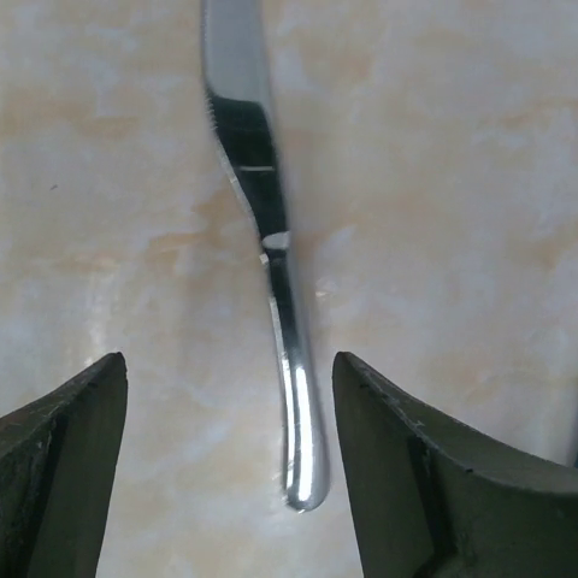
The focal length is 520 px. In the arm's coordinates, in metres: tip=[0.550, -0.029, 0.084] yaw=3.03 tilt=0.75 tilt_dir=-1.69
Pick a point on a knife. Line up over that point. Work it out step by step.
Knife: pixel (237, 89)
Where the gripper would land: (230, 326)
Gap right in the picture ≈ 0.002 m
Gap up in the picture ≈ 0.090 m
Picture right, in the arm's axes = (cos(yaw), sin(yaw)) = (cos(3.03), sin(3.03)) = (-0.994, 0.111)
Picture up, in the arm's axes = (-sin(yaw), cos(yaw)) = (-0.111, -0.994)
Move = gap right * picture right + gap up * picture up = 0.002 * (-0.994, 0.111) + 0.090 * (-0.111, -0.994) = (-0.012, -0.089) m
Goal = tip + move = (0.550, -0.029) + (-0.012, -0.089) = (0.538, -0.118) m
Distance to move = sqrt((-0.012)^2 + (-0.089)^2) = 0.090 m
Already lined up (within 0.02 m)? 0.090 >= 0.02, so no
